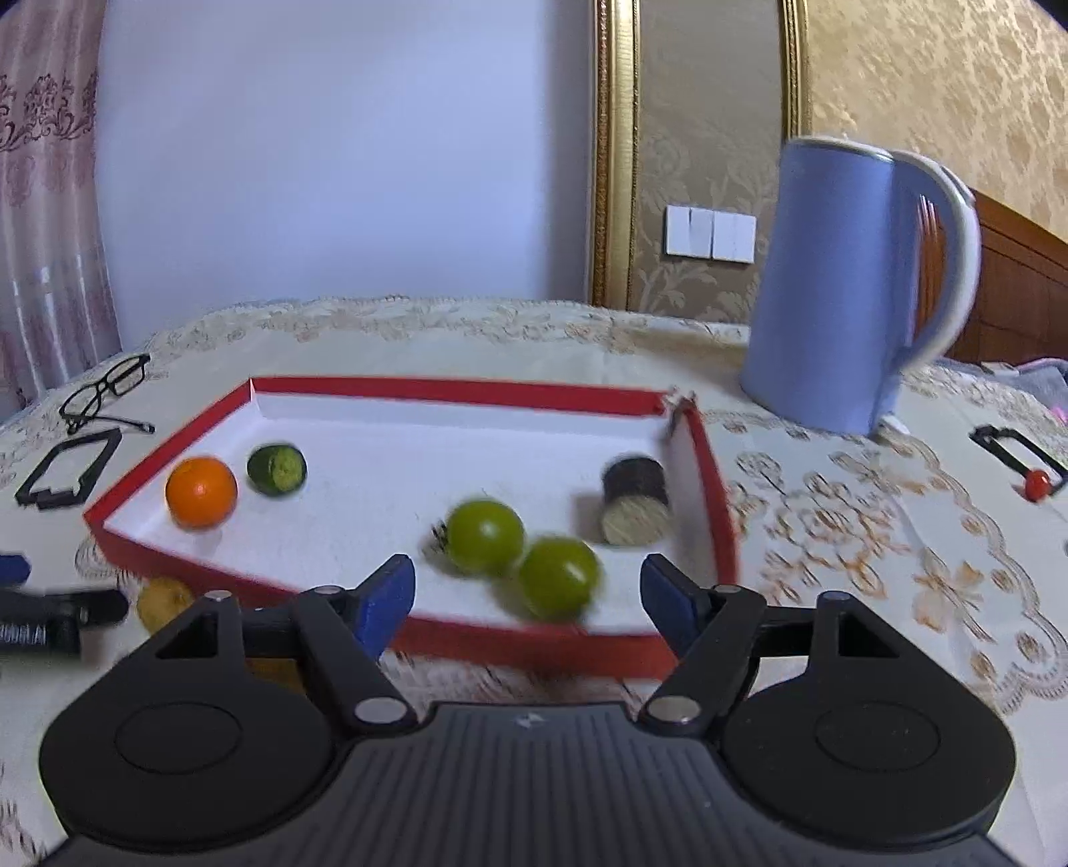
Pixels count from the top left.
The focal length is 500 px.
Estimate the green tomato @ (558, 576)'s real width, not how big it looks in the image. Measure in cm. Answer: 3.1 cm
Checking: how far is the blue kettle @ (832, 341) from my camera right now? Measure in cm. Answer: 31.7 cm
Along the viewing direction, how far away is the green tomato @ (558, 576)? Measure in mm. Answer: 188 mm
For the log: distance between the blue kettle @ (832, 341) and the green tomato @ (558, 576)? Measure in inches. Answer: 11.1 in
